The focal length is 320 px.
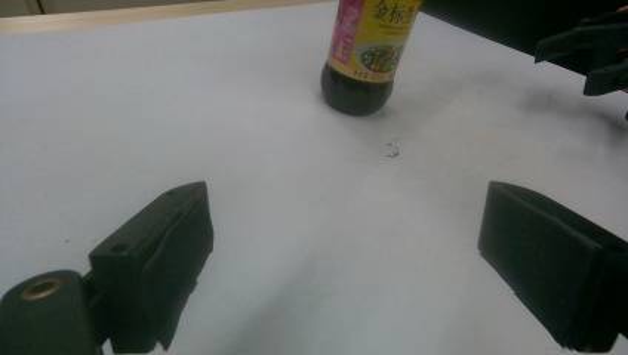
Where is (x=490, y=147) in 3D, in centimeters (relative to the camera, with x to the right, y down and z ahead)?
(16.3, -2.8, 29.6)

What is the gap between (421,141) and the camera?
282mm

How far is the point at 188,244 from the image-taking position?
0.254 ft

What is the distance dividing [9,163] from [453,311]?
26.5 centimetres

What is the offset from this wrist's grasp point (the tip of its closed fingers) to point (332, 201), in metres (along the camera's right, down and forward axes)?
(0.002, 0.008, 0.097)

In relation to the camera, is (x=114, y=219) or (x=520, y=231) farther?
(x=114, y=219)

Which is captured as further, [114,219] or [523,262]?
[114,219]

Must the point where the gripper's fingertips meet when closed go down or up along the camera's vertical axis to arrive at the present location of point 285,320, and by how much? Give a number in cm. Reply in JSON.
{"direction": "down", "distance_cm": 5.9}

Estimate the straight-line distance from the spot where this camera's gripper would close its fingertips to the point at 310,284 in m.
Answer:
0.071

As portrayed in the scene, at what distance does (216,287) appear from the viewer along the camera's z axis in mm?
156

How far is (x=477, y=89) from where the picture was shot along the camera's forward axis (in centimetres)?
38.6

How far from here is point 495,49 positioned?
519mm

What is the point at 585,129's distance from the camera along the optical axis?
36.0 centimetres

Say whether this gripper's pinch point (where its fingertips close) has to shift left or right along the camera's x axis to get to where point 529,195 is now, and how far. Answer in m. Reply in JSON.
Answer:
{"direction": "right", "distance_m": 0.045}

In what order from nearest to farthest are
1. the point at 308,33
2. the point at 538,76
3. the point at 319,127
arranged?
the point at 319,127, the point at 308,33, the point at 538,76

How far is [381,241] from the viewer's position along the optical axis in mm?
194

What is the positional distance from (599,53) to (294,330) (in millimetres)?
415

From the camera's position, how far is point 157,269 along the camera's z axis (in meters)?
0.065

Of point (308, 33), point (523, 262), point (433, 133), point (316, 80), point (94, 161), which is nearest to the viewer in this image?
point (523, 262)

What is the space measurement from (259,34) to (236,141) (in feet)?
0.690

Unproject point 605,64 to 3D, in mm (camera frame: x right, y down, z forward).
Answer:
(307, -120, 337)

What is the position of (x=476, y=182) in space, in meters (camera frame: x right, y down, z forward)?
(0.128, 0.004, 0.253)

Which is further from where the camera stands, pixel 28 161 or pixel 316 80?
pixel 316 80

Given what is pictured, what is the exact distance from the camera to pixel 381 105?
0.288 metres

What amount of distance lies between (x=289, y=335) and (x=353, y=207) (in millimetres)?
91

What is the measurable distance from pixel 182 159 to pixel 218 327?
11.7 centimetres

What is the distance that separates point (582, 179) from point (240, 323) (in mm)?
312
